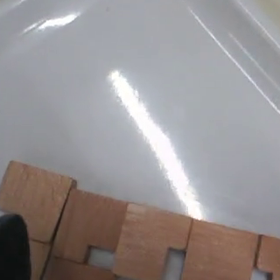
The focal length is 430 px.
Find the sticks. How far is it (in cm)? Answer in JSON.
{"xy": [200, 257], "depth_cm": 16.0}
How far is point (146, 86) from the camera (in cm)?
18.1
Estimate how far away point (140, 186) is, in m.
0.171
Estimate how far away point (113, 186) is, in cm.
17.0
